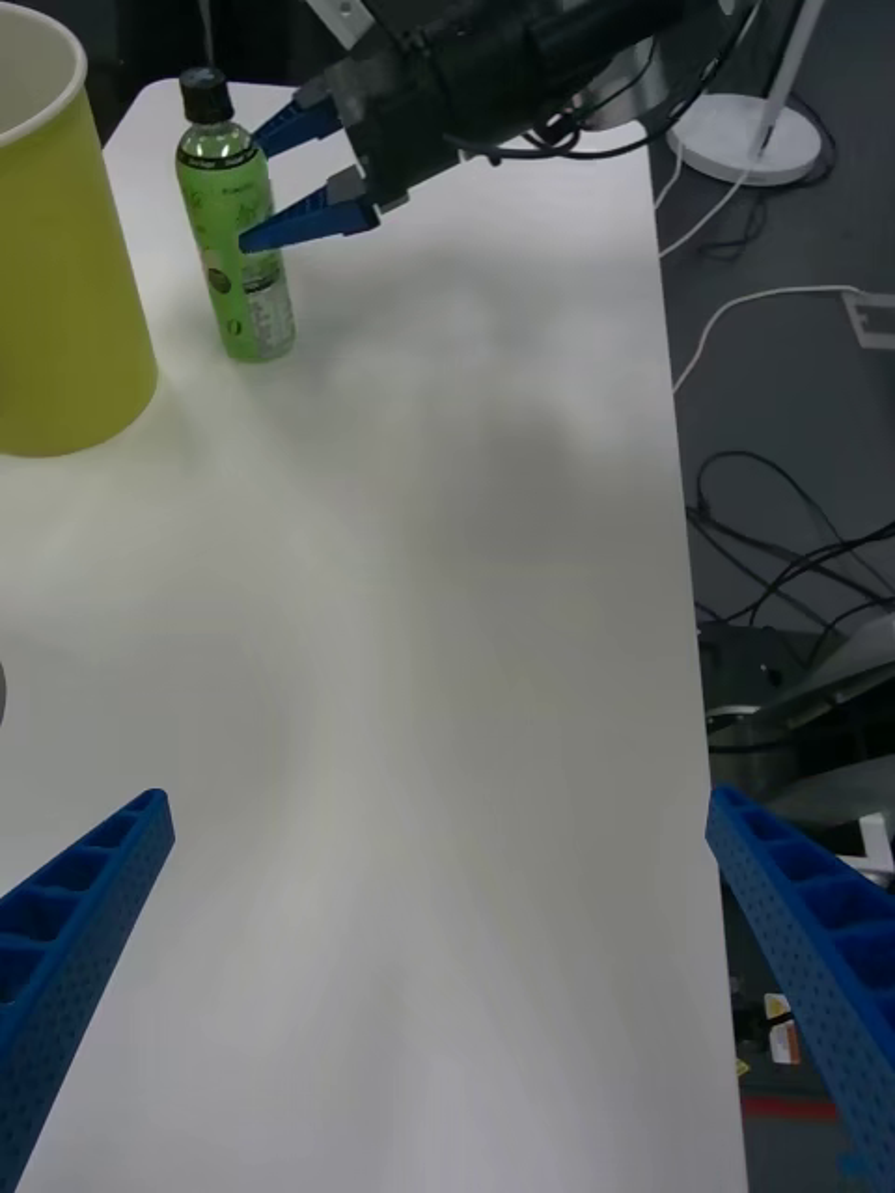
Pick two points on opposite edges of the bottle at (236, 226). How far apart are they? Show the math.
Actual size ≈ 20.0 cm
Opposite edges: (197, 69), (270, 358)
Size in pixels = sqrt((270 - 197)^2 + (358 - 69)^2) = 298 px
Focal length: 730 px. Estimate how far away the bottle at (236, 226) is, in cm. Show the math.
Depth = focal length * actual size / size in pixels = 730 * 20.0 / 298 = 49.0 cm
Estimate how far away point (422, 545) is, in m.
0.508
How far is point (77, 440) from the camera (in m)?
0.544
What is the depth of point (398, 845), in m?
0.404
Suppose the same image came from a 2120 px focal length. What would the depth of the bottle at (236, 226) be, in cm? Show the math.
Depth = focal length * actual size / size in pixels = 2120 * 20.0 / 298 = 142.3 cm
